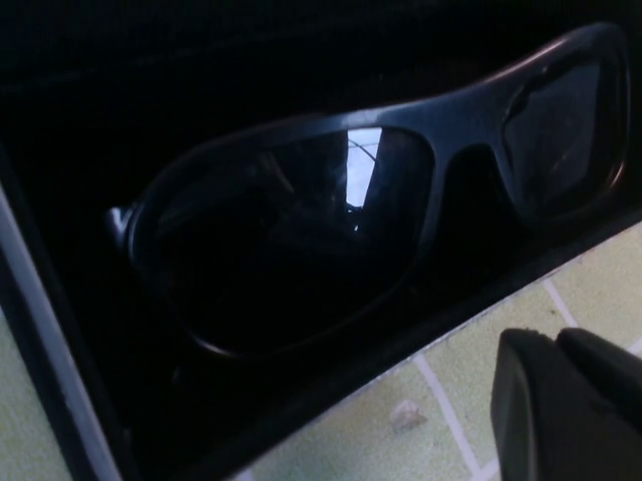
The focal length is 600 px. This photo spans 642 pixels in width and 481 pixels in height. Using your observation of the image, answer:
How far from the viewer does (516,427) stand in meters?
0.100

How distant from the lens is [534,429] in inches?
3.09

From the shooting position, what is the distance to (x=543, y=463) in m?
0.069

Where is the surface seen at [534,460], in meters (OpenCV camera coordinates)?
(0.025, 0.025, 0.071)

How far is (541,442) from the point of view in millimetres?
74

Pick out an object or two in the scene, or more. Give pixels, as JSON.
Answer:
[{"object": "glasses case", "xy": [60, 331]}]

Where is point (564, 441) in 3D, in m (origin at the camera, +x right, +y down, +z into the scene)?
(0.030, 0.024, 0.074)

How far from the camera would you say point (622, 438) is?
7.5 centimetres

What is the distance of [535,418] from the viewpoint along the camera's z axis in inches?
3.18

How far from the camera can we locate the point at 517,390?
98mm

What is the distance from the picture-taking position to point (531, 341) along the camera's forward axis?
0.106m
